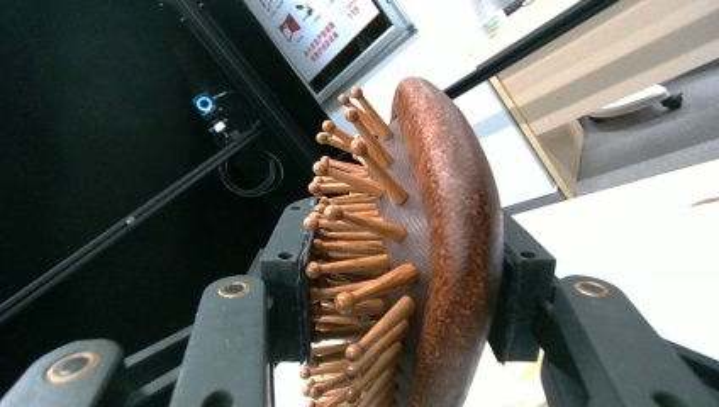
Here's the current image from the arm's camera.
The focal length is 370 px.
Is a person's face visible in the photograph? No, no face is visible.
What is the depth value of the pins at <356, 255>? Report lengths in centimeters. Tell me briefly. Looks like 9 cm.
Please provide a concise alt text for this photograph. A robotic gripper holds a wooden-bristled hairbrush above a pale surface in an indoor workspace.
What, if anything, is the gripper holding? A brown hairbrush with wooden bristles
